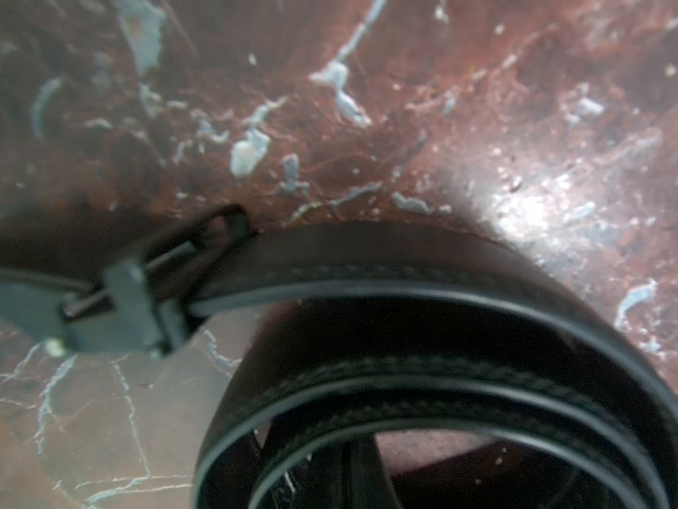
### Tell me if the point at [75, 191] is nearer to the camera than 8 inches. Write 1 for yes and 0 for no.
1

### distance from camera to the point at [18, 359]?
Approx. 4.4 inches

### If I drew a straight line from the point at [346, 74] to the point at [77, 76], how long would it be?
Approx. 2.5 inches

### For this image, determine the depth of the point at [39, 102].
Approx. 2.9 inches

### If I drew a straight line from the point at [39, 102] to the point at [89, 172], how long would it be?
Approx. 0.7 inches

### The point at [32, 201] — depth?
Approx. 3.3 inches

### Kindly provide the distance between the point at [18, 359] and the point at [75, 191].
Approx. 3.1 inches

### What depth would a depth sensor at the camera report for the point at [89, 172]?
Approx. 3.1 inches

